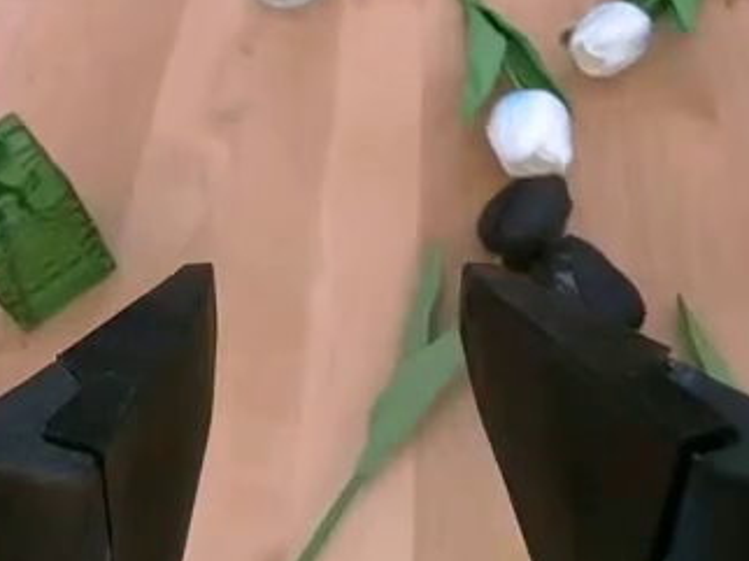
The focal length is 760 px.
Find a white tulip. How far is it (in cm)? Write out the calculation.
Location: (529, 129)
Edges: (487, 133), (571, 133)
Size in pixels = 571 - 487 = 84 px
True size ≈ 3.6 cm
Depth = focal length × true size / size in pixels = 760 × 3.6 / 84 = 32.6 cm
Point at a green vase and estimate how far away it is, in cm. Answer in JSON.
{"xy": [5, 208], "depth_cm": 29.3}
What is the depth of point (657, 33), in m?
0.41
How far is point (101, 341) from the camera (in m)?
0.08
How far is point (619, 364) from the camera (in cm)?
7.3
